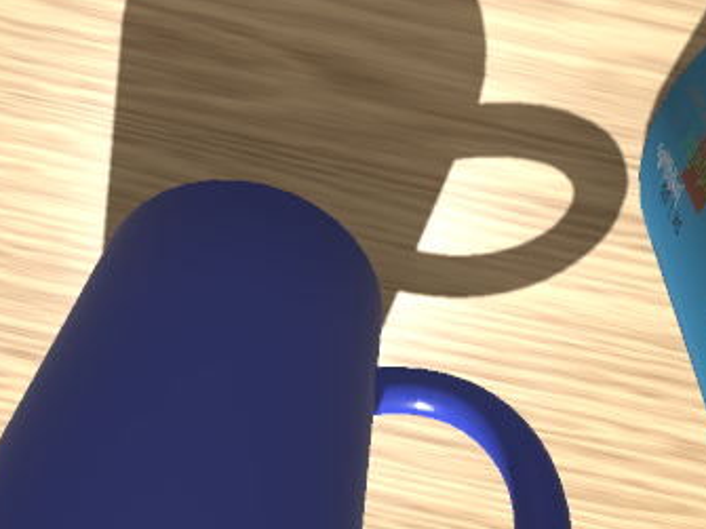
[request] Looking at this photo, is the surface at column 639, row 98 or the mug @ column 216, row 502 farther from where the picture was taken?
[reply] The surface at column 639, row 98 is further.
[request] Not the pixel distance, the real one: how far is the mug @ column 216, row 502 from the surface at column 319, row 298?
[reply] It's about 2.3 inches.
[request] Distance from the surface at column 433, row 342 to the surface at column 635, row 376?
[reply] About 1.8 inches.
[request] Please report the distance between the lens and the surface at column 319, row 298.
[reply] It's about 7.3 inches away.
